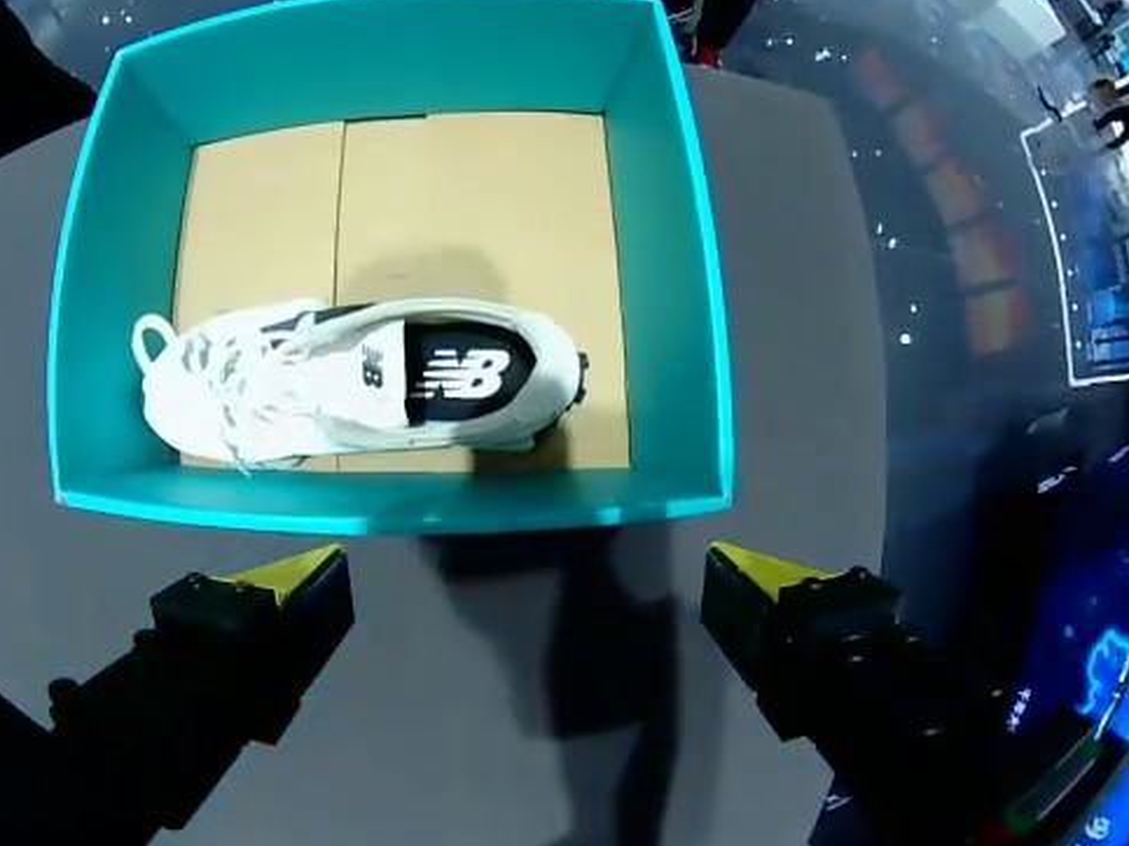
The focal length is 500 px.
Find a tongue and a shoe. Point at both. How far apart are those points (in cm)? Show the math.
Tongue: pixel (368, 377), depth ≈ 24.0 cm
Shoe: pixel (291, 382), depth ≈ 24.0 cm
Difference across the image ≈ 4.4 cm
Depth difference = 24.0 - 24.0 = 0.0 cm
Straight-line distance = √(difference across the image² + depth difference²) = √(4.4² + 0.0²) = 4.4 cm
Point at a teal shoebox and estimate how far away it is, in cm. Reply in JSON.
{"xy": [461, 47], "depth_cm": 27.8}
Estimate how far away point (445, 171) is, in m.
0.352
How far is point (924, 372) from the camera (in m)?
1.196
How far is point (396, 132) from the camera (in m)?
0.350
